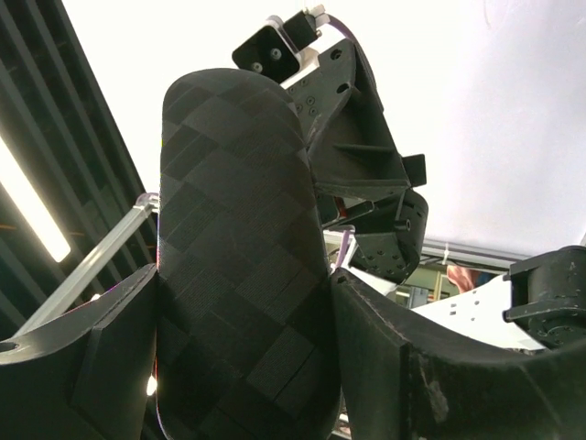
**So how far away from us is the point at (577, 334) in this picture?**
Roughly 0.356 m from the viewpoint.

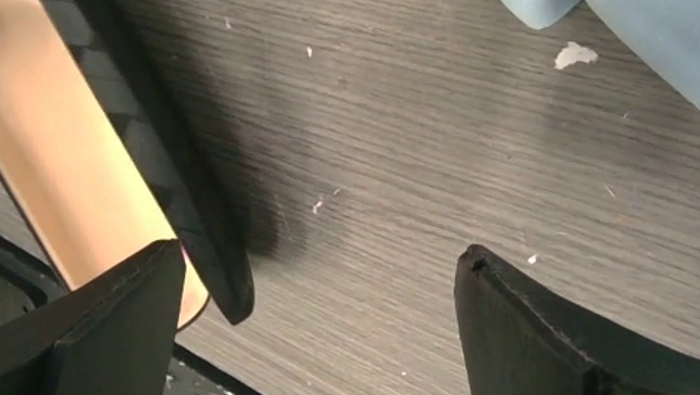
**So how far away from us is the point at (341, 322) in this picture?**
Roughly 0.254 m from the viewpoint.

